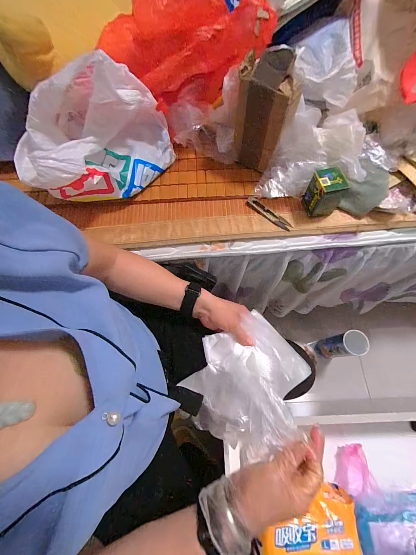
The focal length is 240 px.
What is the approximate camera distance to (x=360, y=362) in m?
0.85

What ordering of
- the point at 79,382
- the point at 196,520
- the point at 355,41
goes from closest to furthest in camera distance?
the point at 79,382 → the point at 196,520 → the point at 355,41

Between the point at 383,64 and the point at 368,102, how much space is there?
0.06 m

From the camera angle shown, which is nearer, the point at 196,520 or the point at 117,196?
the point at 196,520

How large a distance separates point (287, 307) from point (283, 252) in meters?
0.28

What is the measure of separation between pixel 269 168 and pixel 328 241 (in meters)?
0.18

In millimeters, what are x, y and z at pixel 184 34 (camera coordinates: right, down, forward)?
(-39, -399, 398)

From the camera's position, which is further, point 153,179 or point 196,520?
point 153,179

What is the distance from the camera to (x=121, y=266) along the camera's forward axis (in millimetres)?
392

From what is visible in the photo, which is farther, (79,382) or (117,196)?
(117,196)

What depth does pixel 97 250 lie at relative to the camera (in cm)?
37.9

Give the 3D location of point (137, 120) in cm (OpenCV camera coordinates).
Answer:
(-13.1, -29.0, 44.8)

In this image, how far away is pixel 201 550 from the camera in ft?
0.87

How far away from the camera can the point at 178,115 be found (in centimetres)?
47.1

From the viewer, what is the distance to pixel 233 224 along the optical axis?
45.2cm

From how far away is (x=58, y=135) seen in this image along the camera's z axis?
407 millimetres

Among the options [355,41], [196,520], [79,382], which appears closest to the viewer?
[79,382]

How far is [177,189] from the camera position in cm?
49.0

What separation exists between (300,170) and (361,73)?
0.597 feet

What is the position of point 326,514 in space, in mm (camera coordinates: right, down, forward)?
(249, 497, 510)

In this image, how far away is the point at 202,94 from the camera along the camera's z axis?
45.7cm

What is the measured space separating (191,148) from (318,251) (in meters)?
0.34

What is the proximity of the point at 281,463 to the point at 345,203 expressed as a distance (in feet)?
1.39
